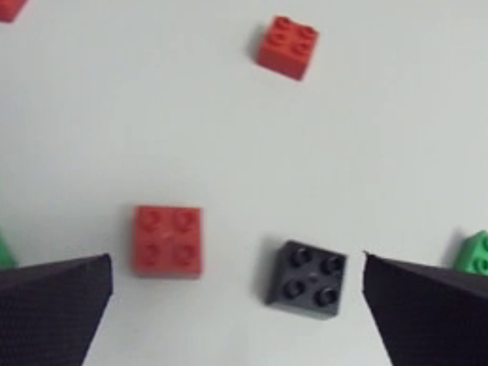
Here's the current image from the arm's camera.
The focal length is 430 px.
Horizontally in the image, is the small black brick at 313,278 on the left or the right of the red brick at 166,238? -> right
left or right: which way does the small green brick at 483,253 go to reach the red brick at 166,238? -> left
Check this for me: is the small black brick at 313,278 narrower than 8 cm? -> yep
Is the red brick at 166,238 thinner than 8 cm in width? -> yep
